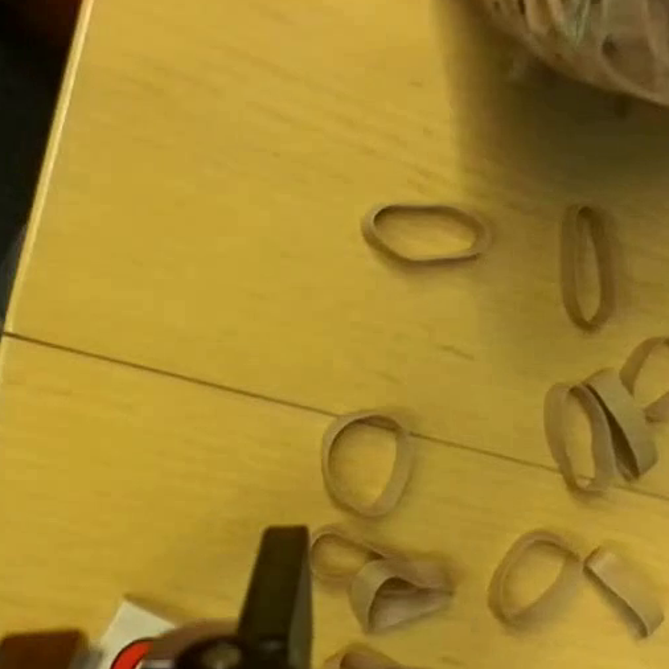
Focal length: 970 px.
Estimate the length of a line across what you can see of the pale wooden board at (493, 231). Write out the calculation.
Real span ≈ 16.0 cm
Edge pixels: (442, 439), (532, 76)
Span in pixels = √((532 − 442)² + (439 − 76)²) = 374 px
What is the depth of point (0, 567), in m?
0.36
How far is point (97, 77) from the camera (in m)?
0.35
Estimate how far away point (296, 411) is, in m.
0.40
